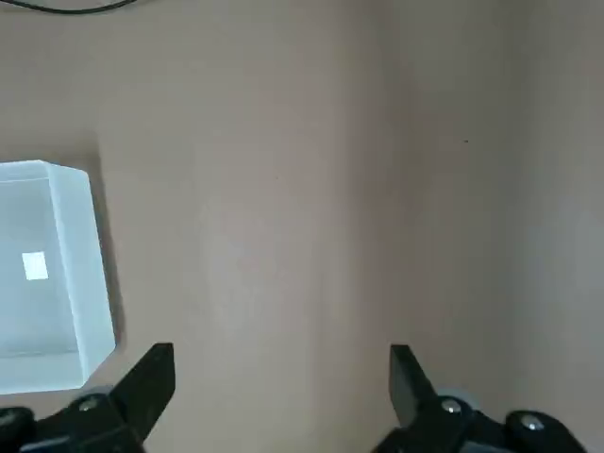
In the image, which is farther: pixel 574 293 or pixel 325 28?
pixel 574 293

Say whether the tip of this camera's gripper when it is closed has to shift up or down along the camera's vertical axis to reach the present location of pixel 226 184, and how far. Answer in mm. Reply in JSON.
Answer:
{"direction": "up", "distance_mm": 125}

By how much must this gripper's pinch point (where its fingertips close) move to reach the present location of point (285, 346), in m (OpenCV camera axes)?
(-0.022, 0.140, 0.450)

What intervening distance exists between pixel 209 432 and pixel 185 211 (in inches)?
15.04

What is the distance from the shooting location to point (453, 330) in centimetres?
59.9

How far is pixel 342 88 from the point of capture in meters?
0.557

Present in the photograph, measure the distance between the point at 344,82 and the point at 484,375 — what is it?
1.731ft

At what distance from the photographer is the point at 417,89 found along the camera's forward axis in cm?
55.6

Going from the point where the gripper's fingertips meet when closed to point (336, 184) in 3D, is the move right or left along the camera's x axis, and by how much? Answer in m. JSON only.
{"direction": "right", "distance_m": 0.060}

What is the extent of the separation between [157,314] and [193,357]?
9.4cm

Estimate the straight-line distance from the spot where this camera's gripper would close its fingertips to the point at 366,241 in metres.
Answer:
0.443

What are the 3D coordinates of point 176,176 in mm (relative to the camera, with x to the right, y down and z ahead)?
(-201, -88, 576)

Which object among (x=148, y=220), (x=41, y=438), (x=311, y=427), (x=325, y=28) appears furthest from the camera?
(x=311, y=427)

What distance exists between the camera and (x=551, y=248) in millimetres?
581

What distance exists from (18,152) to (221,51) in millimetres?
359

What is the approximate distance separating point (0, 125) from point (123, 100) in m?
0.200

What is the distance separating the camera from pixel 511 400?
612 mm

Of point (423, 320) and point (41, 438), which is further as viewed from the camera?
point (423, 320)

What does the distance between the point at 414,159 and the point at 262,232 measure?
0.264 meters

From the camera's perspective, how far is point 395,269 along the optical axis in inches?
23.18

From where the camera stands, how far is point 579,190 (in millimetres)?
569

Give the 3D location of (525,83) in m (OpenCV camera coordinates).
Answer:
(0.337, -0.226, 0.552)

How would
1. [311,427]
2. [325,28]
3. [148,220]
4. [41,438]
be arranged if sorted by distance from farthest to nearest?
[311,427] → [148,220] → [325,28] → [41,438]

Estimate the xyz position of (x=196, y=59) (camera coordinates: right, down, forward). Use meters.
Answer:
(-0.163, -0.262, 0.555)

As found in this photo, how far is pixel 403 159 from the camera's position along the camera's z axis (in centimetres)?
56.8

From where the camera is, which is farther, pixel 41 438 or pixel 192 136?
pixel 192 136

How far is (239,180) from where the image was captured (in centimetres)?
57.5
